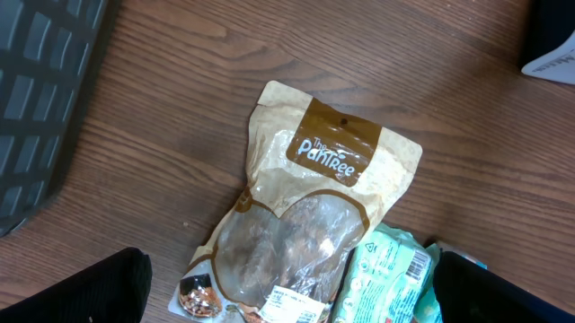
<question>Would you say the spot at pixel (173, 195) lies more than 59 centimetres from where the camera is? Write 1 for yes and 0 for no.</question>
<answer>0</answer>
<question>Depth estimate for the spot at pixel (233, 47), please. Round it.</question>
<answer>approx. 27 centimetres</answer>
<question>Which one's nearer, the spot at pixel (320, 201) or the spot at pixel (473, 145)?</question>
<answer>the spot at pixel (320, 201)</answer>
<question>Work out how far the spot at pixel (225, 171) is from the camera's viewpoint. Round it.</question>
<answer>approx. 27 centimetres</answer>
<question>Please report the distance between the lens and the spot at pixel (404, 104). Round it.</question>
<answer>approx. 28 centimetres</answer>
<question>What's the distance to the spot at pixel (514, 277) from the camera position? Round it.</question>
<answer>approx. 30 centimetres</answer>
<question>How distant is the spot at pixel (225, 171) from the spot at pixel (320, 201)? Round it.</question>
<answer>approx. 9 centimetres</answer>
